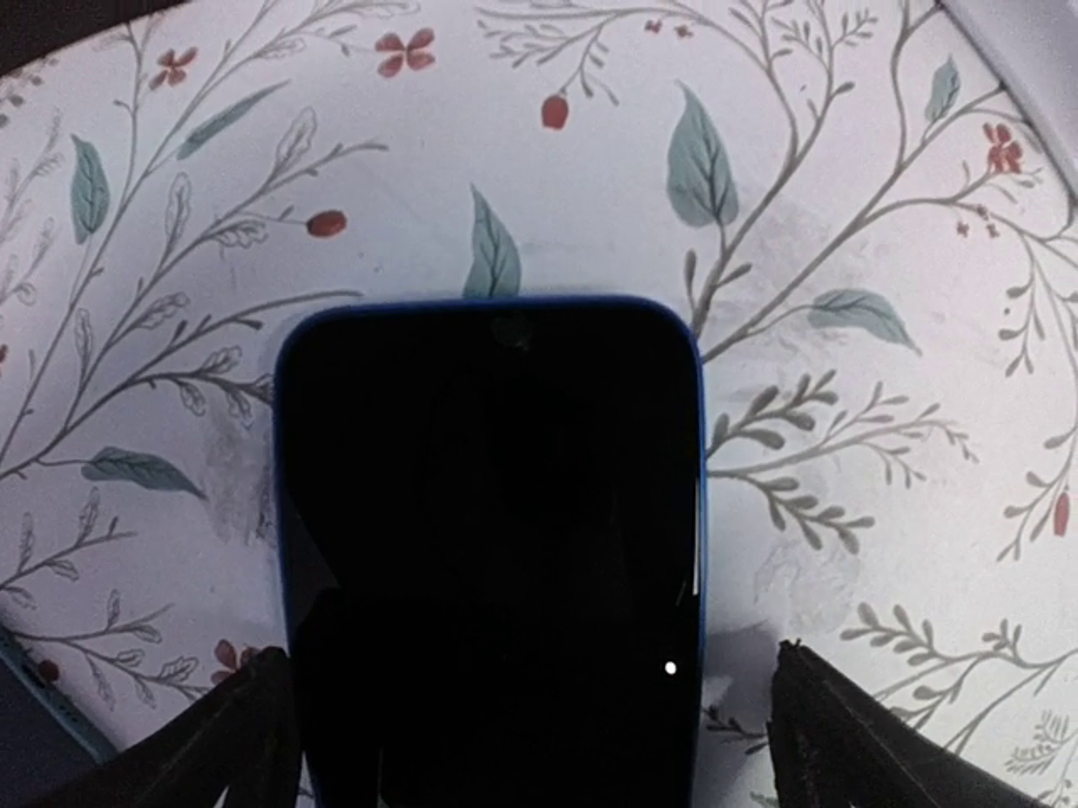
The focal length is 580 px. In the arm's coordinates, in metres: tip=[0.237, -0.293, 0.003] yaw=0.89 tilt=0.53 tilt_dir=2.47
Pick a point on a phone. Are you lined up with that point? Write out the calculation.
Phone: pixel (492, 492)
Spot straight below the gripper: (535, 686)
Offset right in the picture ≈ -0.008 m
Offset up in the picture ≈ 0.035 m
Picture right, in the arm's axes = (cos(yaw), sin(yaw)) = (cos(0.89), sin(0.89)) = (0.629, 0.777)
Picture up, in the arm's axes = (-sin(yaw), cos(yaw)) = (-0.777, 0.629)
Move = offset right · picture right + offset up · picture up = -0.008 · (0.629, 0.777) + 0.035 · (-0.777, 0.629) = (-0.032, 0.016) m
Goal = tip + move = (0.237, -0.293) + (-0.032, 0.016) = (0.205, -0.277) m
Length of the move = √((-0.032)² + 0.016²) = 0.036 m
Lined up (within 0.02 m)? 0.036 ≥ 0.02, so no
